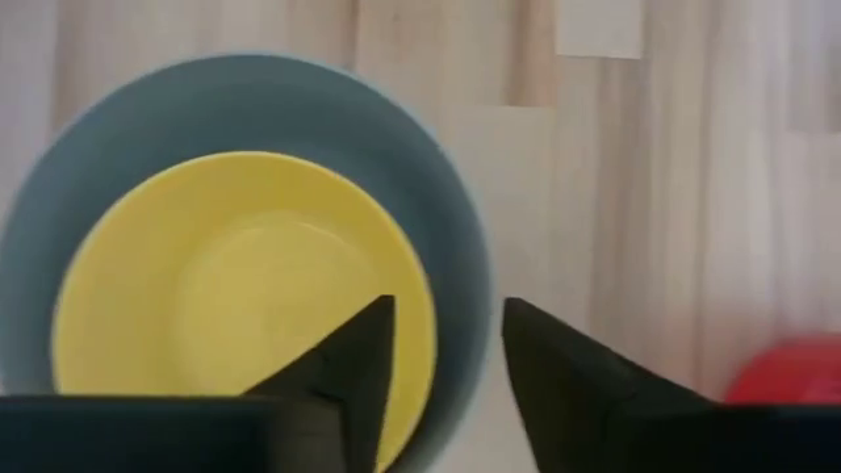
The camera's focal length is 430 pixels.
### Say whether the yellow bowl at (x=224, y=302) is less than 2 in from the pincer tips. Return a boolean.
False

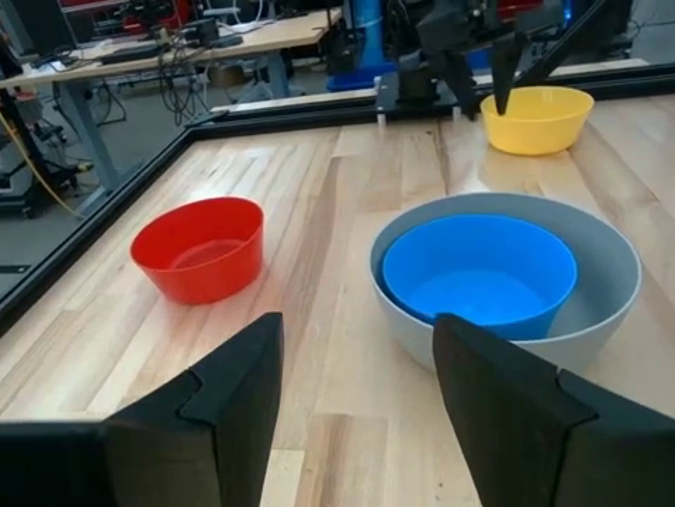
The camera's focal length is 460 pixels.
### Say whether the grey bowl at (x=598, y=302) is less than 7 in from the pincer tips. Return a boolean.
False

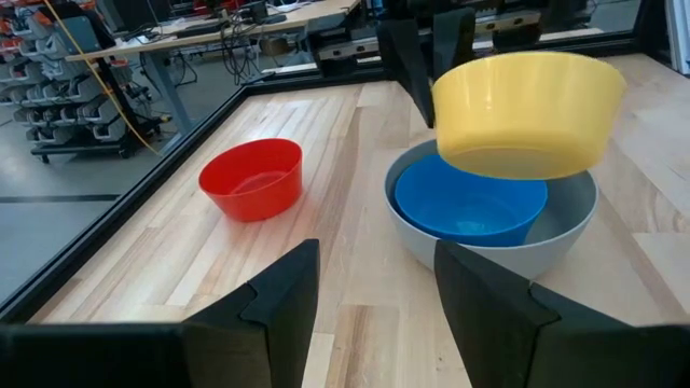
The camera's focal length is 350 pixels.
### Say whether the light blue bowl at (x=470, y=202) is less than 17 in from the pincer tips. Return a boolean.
True

